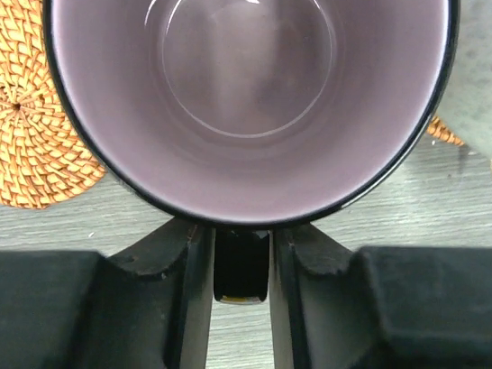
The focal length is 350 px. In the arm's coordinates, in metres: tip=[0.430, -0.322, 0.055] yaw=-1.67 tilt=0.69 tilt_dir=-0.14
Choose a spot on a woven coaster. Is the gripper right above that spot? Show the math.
Woven coaster: pixel (23, 157)
Going straight down, the gripper lands at: (239, 194)
Offset right in the image ≈ -0.106 m
Offset up in the image ≈ 0.010 m
Image right, in the arm's axes = (cos(yaw), sin(yaw)) = (cos(-1.67), sin(-1.67)) = (-0.099, -0.995)
Image up, in the arm's axes = (-sin(yaw), cos(yaw)) = (0.995, -0.099)
Move = offset right * image right + offset up * image up = -0.106 * (-0.099, -0.995) + 0.010 * (0.995, -0.099) = (0.020, 0.104) m
Goal = tip + move = (0.430, -0.322) + (0.020, 0.104) = (0.450, -0.218) m
Length of the move = sqrt(0.020^2 + 0.104^2) = 0.106 m
Lined up (within 0.02 m)? 0.106 >= 0.02, so no
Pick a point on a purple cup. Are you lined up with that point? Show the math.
Purple cup: pixel (254, 78)
Going straight down, the gripper lands at: (239, 194)
Offset right in the image ≈ 0.006 m
Offset up in the image ≈ 0.049 m
Image right, in the arm's axes = (cos(yaw), sin(yaw)) = (cos(-1.67), sin(-1.67)) = (-0.099, -0.995)
Image up, in the arm's axes = (-sin(yaw), cos(yaw)) = (0.995, -0.099)
Move = offset right * image right + offset up * image up = 0.006 * (-0.099, -0.995) + 0.049 * (0.995, -0.099) = (0.048, -0.011) m
Goal = tip + move = (0.430, -0.322) + (0.048, -0.011) = (0.478, -0.333) m
Length of the move = sqrt(0.048^2 + (-0.011)^2) = 0.049 m
Lined up (within 0.02 m)? 0.049 >= 0.02, so no
